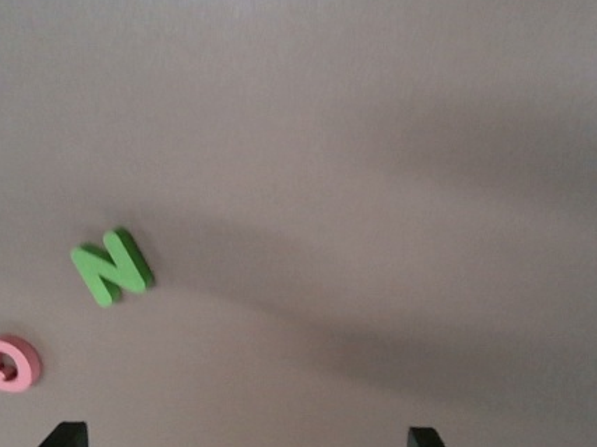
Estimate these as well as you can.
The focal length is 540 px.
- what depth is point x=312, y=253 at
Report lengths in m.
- ~0.238 m
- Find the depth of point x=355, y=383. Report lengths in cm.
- ~25.3 cm
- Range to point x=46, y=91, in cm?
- ~23.7 cm
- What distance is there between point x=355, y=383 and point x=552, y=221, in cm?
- ~11.2 cm
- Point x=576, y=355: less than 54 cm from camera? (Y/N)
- Y
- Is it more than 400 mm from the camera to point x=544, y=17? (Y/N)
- N
